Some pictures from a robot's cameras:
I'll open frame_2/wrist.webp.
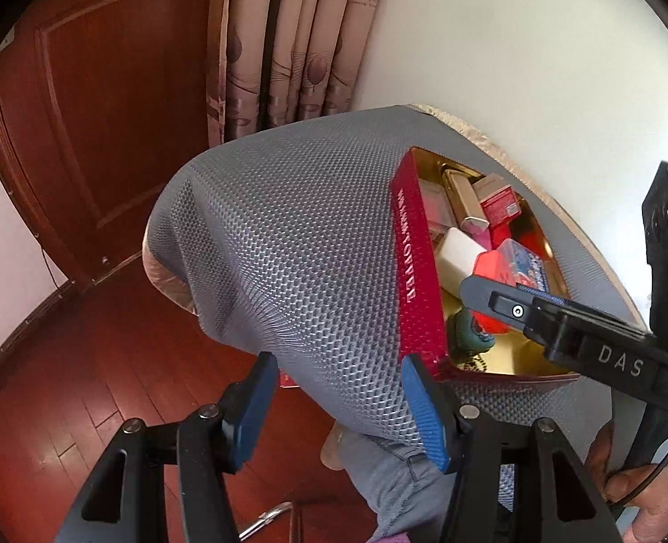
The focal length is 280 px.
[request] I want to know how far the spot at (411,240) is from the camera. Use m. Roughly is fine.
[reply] Along the camera's viewing axis, the spot at (411,240) is 0.20 meters out.
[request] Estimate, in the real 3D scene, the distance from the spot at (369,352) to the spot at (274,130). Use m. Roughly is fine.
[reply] From the spot at (369,352) to the spot at (274,130) it is 0.29 meters.
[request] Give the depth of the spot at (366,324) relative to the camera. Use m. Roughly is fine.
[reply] Judging by eye, the spot at (366,324) is 0.19 meters from the camera.
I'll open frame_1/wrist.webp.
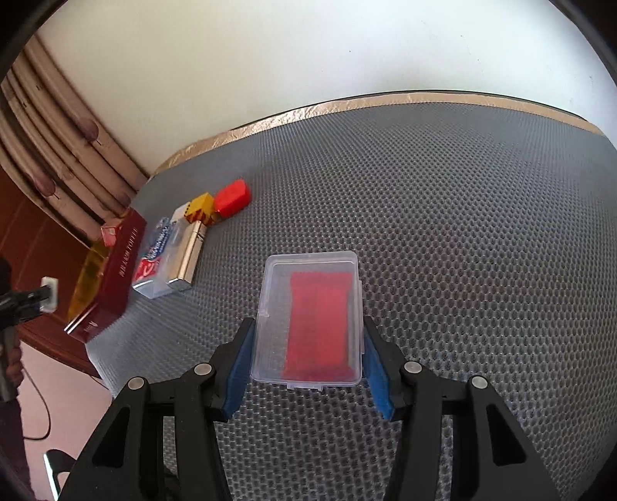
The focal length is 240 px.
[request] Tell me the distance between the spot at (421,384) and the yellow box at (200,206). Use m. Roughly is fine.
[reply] The direct distance between the spot at (421,384) and the yellow box at (200,206) works out to 0.28 meters.
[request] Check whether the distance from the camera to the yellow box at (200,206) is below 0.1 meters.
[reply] Nope
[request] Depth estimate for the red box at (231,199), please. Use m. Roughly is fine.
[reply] From the viewpoint of this photo, the red box at (231,199) is 0.27 meters away.
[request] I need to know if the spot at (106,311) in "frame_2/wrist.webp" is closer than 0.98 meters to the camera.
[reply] Yep
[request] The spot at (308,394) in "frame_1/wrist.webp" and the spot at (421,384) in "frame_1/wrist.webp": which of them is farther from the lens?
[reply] Between the spot at (308,394) in "frame_1/wrist.webp" and the spot at (421,384) in "frame_1/wrist.webp", the one lying at greater depth is the spot at (308,394) in "frame_1/wrist.webp".
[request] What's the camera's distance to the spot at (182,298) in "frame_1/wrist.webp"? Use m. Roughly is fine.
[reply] Relative to the camera, the spot at (182,298) in "frame_1/wrist.webp" sits at a depth of 0.23 meters.
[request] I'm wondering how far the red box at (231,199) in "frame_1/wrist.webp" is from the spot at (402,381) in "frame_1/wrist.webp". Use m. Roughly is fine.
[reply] A straight line from the spot at (402,381) in "frame_1/wrist.webp" to the red box at (231,199) in "frame_1/wrist.webp" would be 0.26 meters long.
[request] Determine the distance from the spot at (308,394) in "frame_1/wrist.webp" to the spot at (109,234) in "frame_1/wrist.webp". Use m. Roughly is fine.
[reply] From the spot at (308,394) in "frame_1/wrist.webp" to the spot at (109,234) in "frame_1/wrist.webp" it is 0.47 meters.
